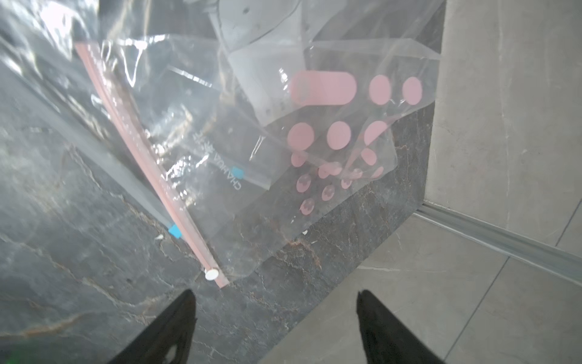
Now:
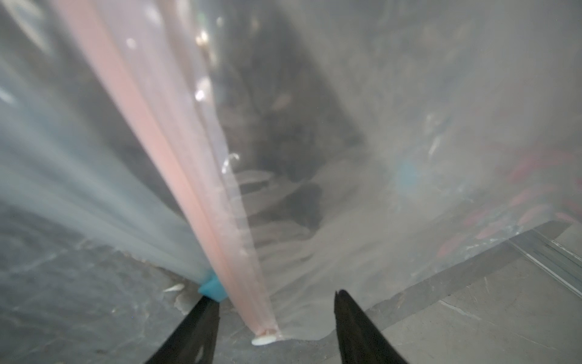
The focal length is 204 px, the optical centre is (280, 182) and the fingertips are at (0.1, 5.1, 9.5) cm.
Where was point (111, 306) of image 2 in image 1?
[134, 247]
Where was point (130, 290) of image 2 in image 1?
[141, 237]
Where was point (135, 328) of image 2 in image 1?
[144, 264]
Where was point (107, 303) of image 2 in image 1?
[133, 245]
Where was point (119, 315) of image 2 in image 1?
[137, 253]
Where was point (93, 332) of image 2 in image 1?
[127, 264]
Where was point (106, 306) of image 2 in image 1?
[132, 246]
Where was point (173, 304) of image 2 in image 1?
[160, 248]
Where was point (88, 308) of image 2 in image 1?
[126, 247]
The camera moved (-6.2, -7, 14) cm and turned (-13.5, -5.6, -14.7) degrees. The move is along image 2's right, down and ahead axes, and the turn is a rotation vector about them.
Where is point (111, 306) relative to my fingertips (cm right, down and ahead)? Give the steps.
Match in image 1: (134, 247)
Lens distortion: small
Corrected for the turn = (134, 247) rotated by (13.5, 5.6, 14.7) degrees = (160, 162)
Disparity in y = 162 - 306 = -144 px
Pixels from centre = 162 - 182 = -20 px
Depth = (focal length * move down - pixels from centre * move ahead) / disparity = (204 * (-7) - (-20) * 14) / (-144) = (-1428 - (-280)) / (-144) = -1148 / (-144) = 8.0 cm
Right of the camera ≈ -6.6 cm
Down from the camera ≈ 4.5 cm
Offset = (right, down, depth) - fingertips = (-6.6, 4.5, 8.0) - (0.1, 5.1, 9.5) = (-6.7, -0.6, -1.5) cm
Would the fingertips close on that exact spot? no
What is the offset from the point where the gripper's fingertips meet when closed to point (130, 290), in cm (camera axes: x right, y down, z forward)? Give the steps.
Match in image 1: (141, 237)
Lens distortion: small
Corrected for the turn = (141, 237) rotated by (13.5, 5.6, 14.7) degrees = (167, 155)
Disparity in y = 155 - 290 = -135 px
Pixels from centre = 155 - 182 = -27 px
Depth = (focal length * move down - pixels from centre * move ahead) / disparity = (204 * (-7) - (-27) * 14) / (-135) = (-1428 - (-378)) / (-135) = -1050 / (-135) = 7.8 cm
Right of the camera ≈ -5.7 cm
Down from the camera ≈ 3.8 cm
Offset = (right, down, depth) - fingertips = (-5.7, 3.8, 7.8) - (0.1, 5.1, 9.5) = (-5.8, -1.3, -1.7) cm
Would the fingertips close on that exact spot? no
